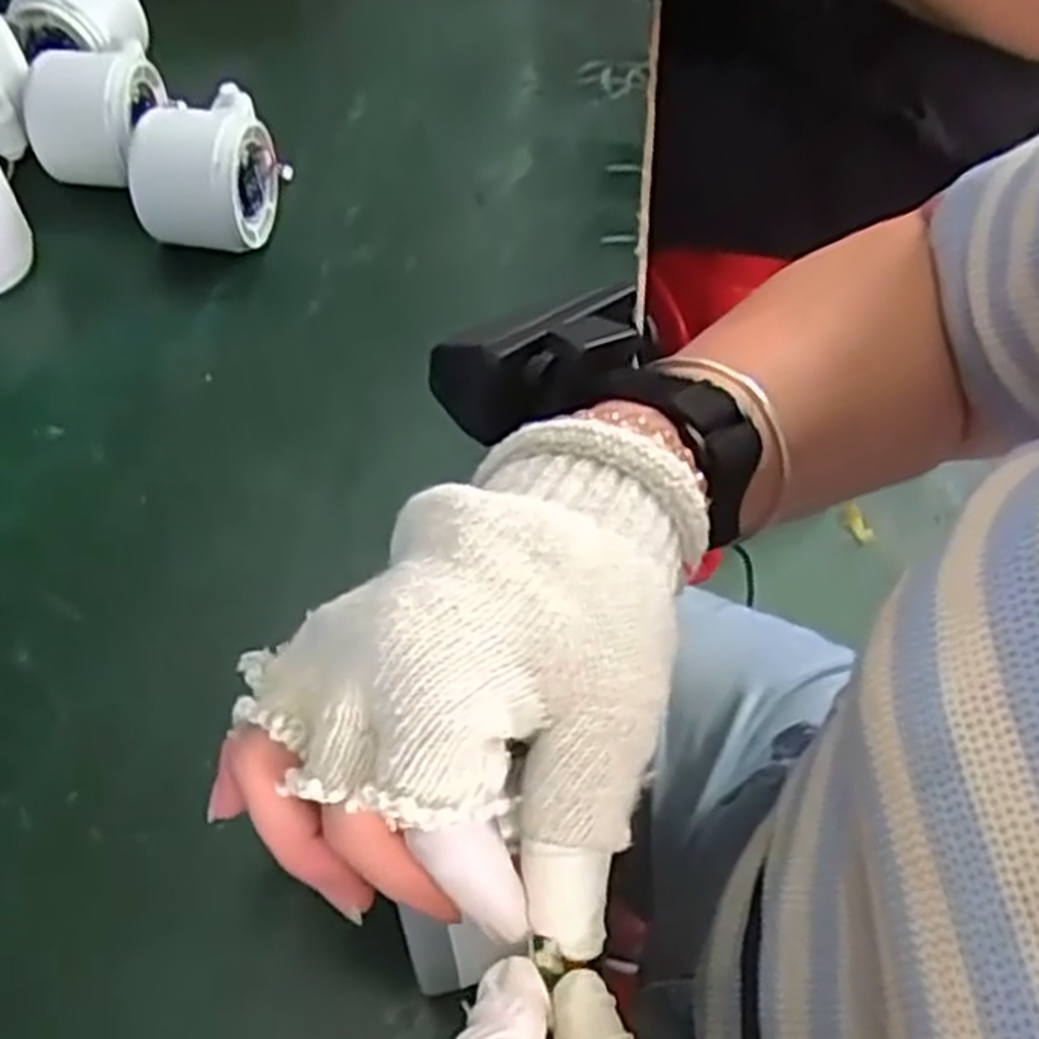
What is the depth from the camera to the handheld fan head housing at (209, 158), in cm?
46.2
